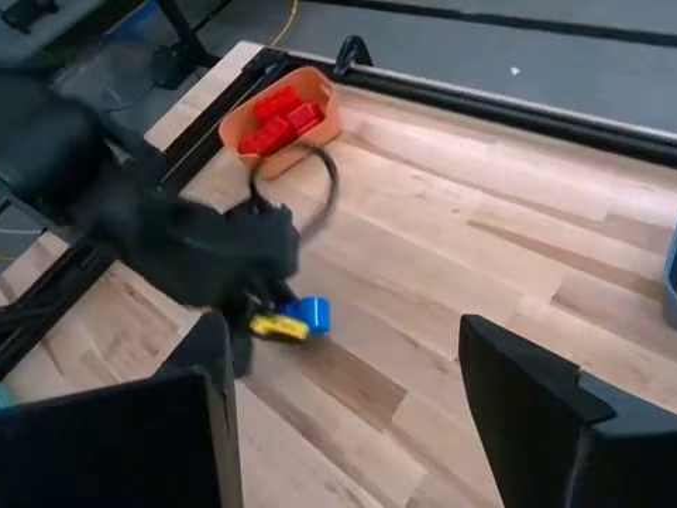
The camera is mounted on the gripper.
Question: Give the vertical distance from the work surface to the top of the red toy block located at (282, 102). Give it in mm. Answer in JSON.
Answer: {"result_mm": 56}

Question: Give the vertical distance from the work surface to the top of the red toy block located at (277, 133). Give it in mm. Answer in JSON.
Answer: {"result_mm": 51}

